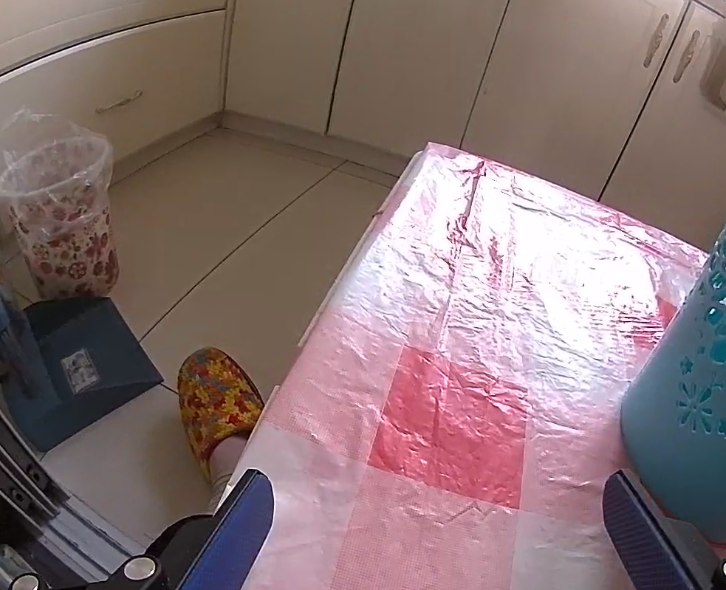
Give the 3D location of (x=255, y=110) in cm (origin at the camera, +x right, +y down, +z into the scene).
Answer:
(-33.3, -55.4, 126.3)

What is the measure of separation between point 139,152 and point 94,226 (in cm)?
49.4

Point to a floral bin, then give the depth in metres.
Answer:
(61, 211), 0.594 metres

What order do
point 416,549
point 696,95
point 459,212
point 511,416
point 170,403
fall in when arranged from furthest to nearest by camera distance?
point 696,95 > point 170,403 > point 459,212 > point 511,416 > point 416,549

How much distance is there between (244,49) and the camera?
1150 millimetres

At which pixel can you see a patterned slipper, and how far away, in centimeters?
[216, 402], 52.4 centimeters

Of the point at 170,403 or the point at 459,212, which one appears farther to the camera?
the point at 170,403

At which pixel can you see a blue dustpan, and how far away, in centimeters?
(75, 373), 61.9 centimeters

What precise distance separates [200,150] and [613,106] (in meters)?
1.078

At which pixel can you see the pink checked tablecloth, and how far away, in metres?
[453,344], 0.185 metres

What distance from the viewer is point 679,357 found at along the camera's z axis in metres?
0.135

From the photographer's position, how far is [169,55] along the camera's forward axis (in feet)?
3.233

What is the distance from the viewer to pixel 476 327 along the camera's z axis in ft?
0.642

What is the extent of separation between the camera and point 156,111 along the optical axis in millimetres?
1047

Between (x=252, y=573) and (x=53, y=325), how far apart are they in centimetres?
76.9

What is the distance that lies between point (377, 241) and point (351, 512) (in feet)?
0.433

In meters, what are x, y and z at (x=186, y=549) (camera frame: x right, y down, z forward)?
(-0.037, 0.049, 0.076)

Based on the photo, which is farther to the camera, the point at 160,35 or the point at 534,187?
the point at 160,35

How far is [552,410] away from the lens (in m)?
0.168

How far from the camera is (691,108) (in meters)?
0.763

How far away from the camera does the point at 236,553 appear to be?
0.289 feet
